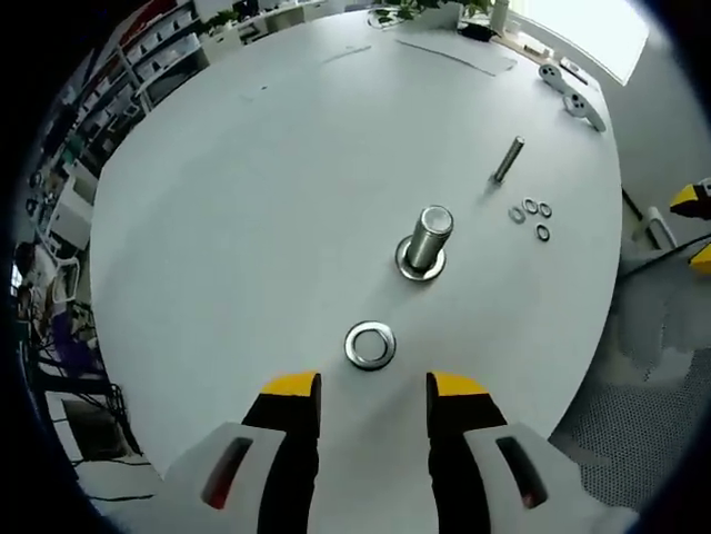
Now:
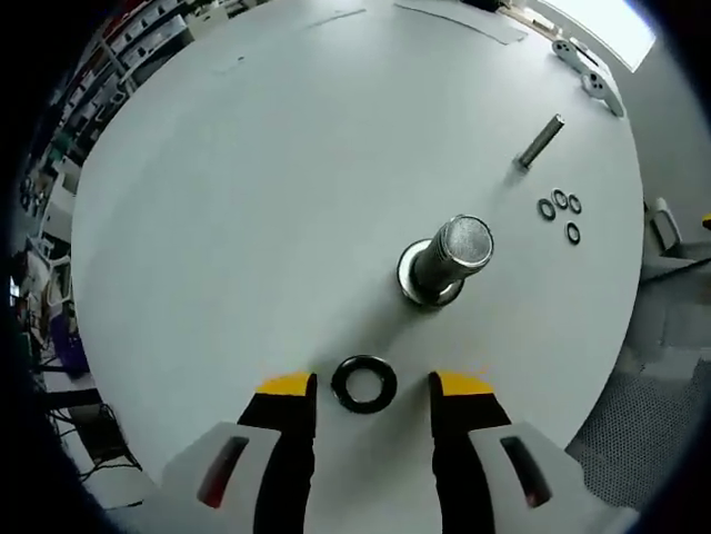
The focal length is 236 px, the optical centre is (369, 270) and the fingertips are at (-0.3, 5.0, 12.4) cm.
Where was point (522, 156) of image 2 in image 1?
[496, 173]
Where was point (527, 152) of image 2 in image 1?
[499, 170]
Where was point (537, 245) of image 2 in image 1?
[509, 244]
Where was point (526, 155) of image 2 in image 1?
[499, 172]
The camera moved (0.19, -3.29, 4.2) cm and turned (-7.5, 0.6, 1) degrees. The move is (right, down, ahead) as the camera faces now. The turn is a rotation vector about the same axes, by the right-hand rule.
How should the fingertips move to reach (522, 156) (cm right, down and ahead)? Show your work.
In image 1: (496, 173)
Lens distortion: too large to triangulate
Depth by eye ≈ 13.9 cm
Right of the camera ≈ 11.9 cm
Down from the camera ≈ -8.9 cm
Offset = (right, down, depth) − fingertips = (11.9, -8.9, 13.9) − (-0.3, 5.0, 12.4) = (12.2, -13.9, 1.5) cm
If I closed now, would that point be between the fingertips? no
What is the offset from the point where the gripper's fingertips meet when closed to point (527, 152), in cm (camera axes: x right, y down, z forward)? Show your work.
In image 1: (499, 170)
Lens distortion: too large to triangulate
Depth by eye ≈ 13.2 cm
Right of the camera ≈ 11.9 cm
Down from the camera ≈ -8.9 cm
Offset = (right, down, depth) − fingertips = (11.9, -8.9, 13.2) − (-0.3, 5.0, 12.4) = (12.2, -13.9, 0.8) cm
If I closed now, would that point be between the fingertips? no
